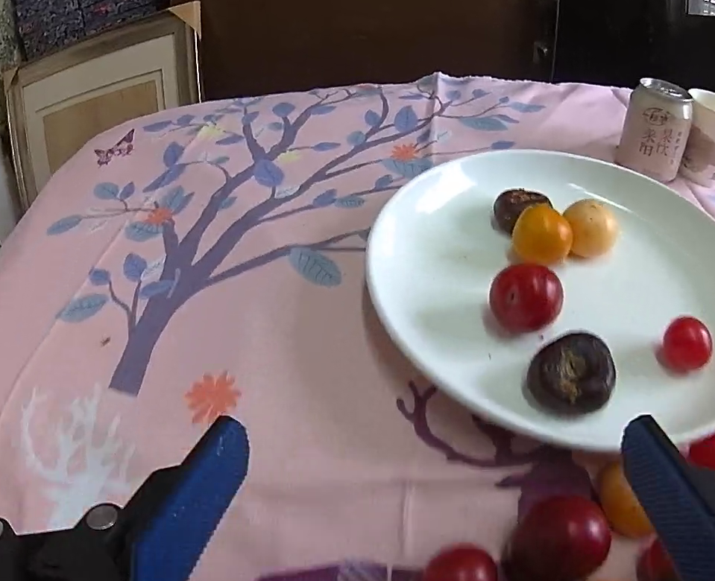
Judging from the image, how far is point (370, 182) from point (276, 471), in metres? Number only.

0.256

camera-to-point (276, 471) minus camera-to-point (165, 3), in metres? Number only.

-0.787

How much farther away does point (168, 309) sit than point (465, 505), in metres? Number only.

0.107

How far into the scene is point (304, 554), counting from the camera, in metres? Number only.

0.175

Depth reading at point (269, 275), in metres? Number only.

0.301

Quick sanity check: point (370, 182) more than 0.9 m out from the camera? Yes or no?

no

